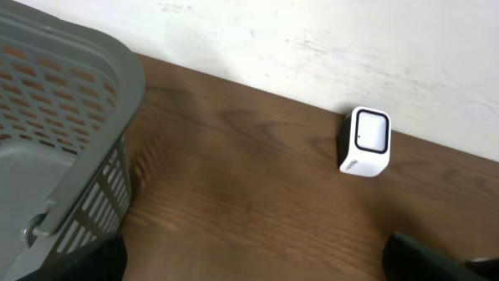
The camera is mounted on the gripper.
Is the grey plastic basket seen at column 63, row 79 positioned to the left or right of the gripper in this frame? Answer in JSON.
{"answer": "left"}
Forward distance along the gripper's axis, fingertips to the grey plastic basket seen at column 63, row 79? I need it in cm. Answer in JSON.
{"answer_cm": 25}
